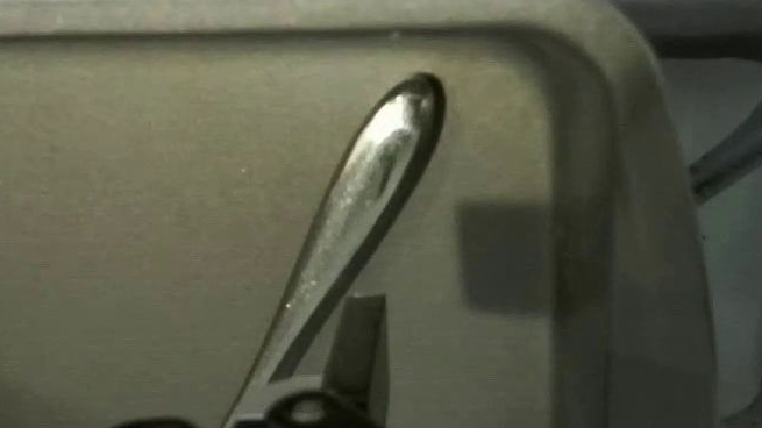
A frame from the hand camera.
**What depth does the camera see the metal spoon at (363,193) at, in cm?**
18.7 cm

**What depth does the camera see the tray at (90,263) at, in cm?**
21.1 cm

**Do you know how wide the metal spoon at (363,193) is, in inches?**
0.6 in

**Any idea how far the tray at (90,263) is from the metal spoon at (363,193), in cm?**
7.6 cm

